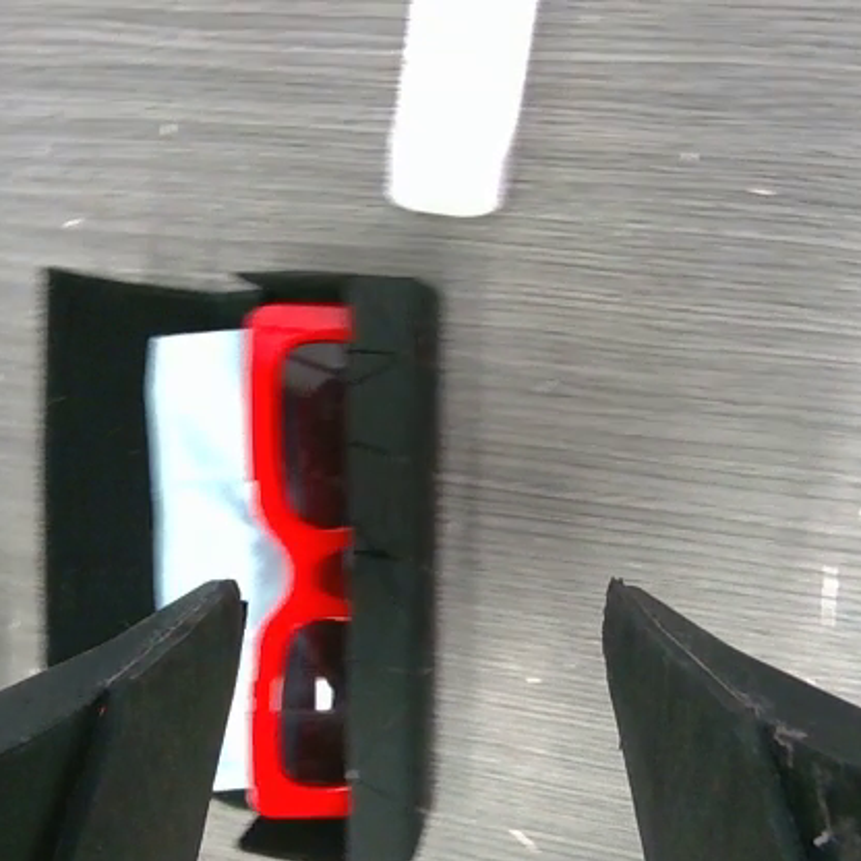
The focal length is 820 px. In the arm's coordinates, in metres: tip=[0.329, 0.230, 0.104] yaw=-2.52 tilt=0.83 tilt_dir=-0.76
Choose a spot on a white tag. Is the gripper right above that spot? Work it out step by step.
White tag: pixel (468, 46)
Where the gripper would land: (486, 549)
Offset right in the picture ~ -0.001 m
Offset up in the picture ~ 0.130 m
Picture right, in the arm's axes = (cos(yaw), sin(yaw)) = (cos(-2.52), sin(-2.52)) = (-0.813, -0.582)
Picture up, in the arm's axes = (-sin(yaw), cos(yaw)) = (0.582, -0.813)
Move = offset right * picture right + offset up * picture up = -0.001 * (-0.813, -0.582) + 0.130 * (0.582, -0.813) = (0.076, -0.105) m
New position = tip + move = (0.329, 0.230) + (0.076, -0.105) = (0.405, 0.125) m
Distance to move = sqrt(0.076**2 + (-0.105)**2) = 0.130 m
Lined up (within 0.02 m)? 0.130 >= 0.02, so no
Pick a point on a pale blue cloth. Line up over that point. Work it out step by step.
Pale blue cloth: pixel (210, 537)
Where the gripper would land: (486, 549)
Offset right in the picture ~ -0.079 m
Offset up in the picture ~ 0.003 m
Picture right, in the arm's axes = (cos(yaw), sin(yaw)) = (cos(-2.52), sin(-2.52)) = (-0.813, -0.582)
Picture up, in the arm's axes = (-sin(yaw), cos(yaw)) = (0.582, -0.813)
Move = offset right * picture right + offset up * picture up = -0.079 * (-0.813, -0.582) + 0.003 * (0.582, -0.813) = (0.066, 0.044) m
New position = tip + move = (0.329, 0.230) + (0.066, 0.044) = (0.395, 0.274) m
Distance to move = sqrt(0.066**2 + 0.044**2) = 0.079 m
Lined up before the move (within 0.02 m)? 0.079 >= 0.02, so no
